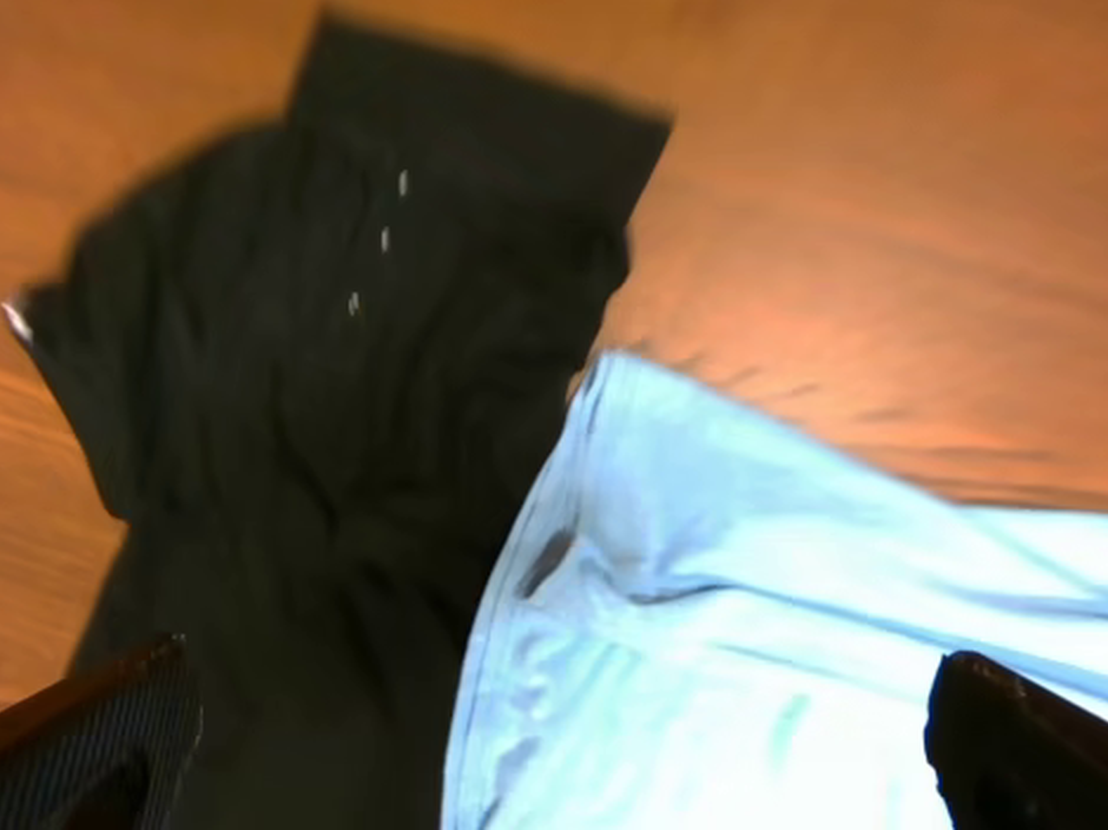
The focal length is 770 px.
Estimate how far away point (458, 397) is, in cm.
40.4
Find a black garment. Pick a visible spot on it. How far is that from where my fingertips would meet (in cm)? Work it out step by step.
Where the fingertips would meet: pixel (561, 679), depth ≈ 9.5 cm
Black garment: pixel (317, 321), depth ≈ 41.3 cm
Ahead = object depth - fingertip depth = 41.3 - 9.5 = 31.8 cm
Right of the fingertips ≈ -13.5 cm
Down from the fingertips ≈ -8.0 cm
Total distance = √(ahead² + right² + down²) = √(31.8² + (-13.5)² + (-8.0)²) = 35.5 cm
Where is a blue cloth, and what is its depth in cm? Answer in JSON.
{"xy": [741, 585], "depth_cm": 41.6}
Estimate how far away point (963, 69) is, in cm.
42.6
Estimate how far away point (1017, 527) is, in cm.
41.7
